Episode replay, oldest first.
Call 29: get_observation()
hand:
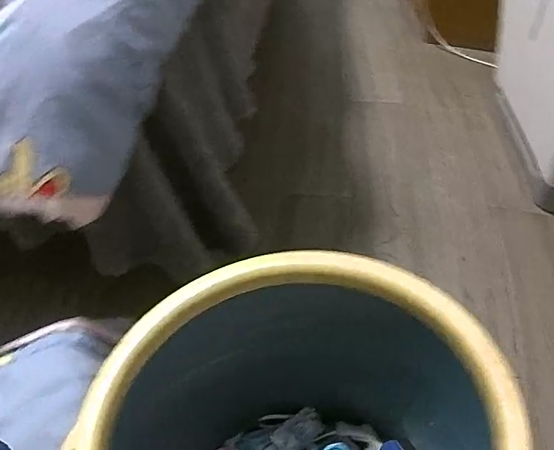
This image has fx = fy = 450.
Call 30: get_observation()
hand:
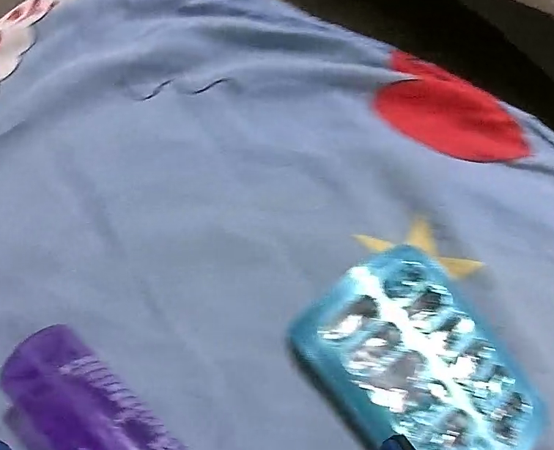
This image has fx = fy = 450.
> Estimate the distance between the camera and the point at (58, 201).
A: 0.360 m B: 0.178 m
B
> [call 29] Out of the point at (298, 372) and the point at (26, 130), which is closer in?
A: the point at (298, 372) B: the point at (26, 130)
B
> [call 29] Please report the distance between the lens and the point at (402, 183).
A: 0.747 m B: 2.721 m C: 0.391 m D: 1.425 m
A
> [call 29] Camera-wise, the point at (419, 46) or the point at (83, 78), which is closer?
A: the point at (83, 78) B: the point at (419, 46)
A
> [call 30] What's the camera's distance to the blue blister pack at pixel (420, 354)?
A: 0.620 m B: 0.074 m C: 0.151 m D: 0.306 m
C
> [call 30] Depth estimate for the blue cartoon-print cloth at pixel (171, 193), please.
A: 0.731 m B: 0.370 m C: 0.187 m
C
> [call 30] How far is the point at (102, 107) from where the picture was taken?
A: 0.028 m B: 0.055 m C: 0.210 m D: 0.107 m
C
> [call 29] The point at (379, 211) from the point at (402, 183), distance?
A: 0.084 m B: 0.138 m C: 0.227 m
A
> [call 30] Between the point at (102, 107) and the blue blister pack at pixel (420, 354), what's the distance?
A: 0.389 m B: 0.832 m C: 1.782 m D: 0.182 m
D
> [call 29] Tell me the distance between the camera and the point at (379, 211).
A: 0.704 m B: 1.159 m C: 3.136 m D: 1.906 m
A
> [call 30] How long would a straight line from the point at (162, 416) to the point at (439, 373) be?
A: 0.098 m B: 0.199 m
A
